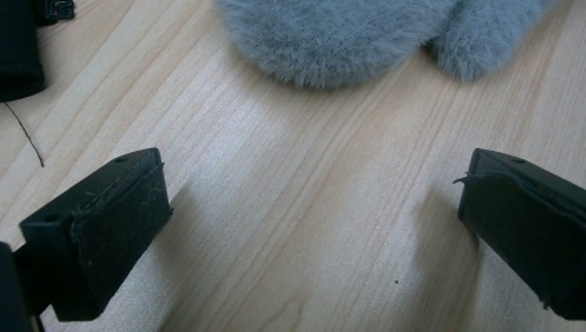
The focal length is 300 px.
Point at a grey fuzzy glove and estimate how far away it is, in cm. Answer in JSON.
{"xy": [326, 44], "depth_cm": 9.3}
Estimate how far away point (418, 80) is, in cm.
11.5
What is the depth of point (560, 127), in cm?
10.8
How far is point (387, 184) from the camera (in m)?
0.099
